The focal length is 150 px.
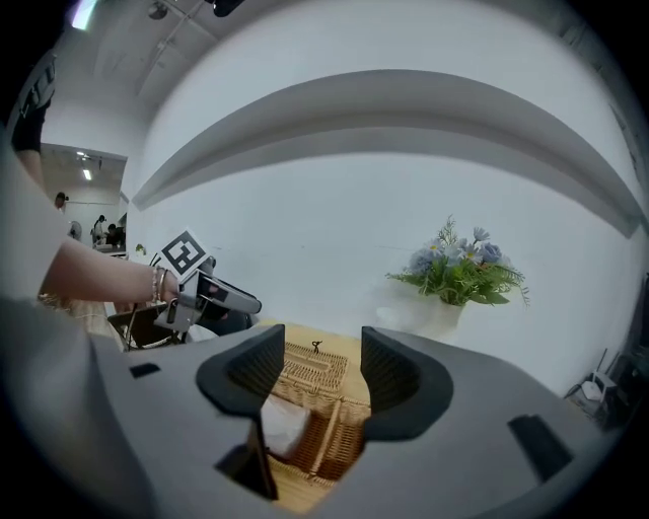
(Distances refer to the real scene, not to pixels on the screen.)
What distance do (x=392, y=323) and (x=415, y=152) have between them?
454mm

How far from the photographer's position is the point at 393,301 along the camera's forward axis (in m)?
0.404

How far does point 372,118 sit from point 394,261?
0.445 m

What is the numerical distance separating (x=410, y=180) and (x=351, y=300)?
381 mm

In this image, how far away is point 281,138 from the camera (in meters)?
0.477

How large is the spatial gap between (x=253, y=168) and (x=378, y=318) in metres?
0.668

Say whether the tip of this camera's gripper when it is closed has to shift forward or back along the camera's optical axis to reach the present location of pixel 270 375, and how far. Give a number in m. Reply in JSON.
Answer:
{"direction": "back", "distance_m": 0.032}

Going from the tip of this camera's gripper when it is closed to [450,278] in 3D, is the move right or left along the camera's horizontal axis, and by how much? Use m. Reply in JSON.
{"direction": "right", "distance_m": 0.215}

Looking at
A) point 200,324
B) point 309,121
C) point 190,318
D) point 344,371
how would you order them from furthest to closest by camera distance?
1. point 200,324
2. point 309,121
3. point 344,371
4. point 190,318

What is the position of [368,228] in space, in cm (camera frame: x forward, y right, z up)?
(41.3, 12.3, 7.4)

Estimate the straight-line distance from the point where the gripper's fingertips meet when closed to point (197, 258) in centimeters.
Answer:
20.7

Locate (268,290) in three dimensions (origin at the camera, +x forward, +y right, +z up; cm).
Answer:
(54.7, -21.0, -13.3)

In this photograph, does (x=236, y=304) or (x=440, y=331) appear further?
(x=440, y=331)

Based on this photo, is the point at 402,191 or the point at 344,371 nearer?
the point at 344,371

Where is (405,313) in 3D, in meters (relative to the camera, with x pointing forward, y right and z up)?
(0.396, 0.232, -0.169)

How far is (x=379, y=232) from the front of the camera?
0.404 m

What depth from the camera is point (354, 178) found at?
41.2 cm

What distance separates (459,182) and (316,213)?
42.5 centimetres

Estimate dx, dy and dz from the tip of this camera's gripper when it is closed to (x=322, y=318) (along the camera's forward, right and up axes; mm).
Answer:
(376, 2, -157)

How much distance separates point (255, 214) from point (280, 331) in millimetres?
545

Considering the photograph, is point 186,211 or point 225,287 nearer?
point 225,287

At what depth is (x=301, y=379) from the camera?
0.209 m

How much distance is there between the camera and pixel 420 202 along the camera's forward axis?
36.0 cm

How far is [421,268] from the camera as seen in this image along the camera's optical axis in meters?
0.259

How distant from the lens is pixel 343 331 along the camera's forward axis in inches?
18.19

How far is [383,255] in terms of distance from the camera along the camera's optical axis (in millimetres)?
405

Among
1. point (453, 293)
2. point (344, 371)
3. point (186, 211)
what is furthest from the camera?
point (186, 211)
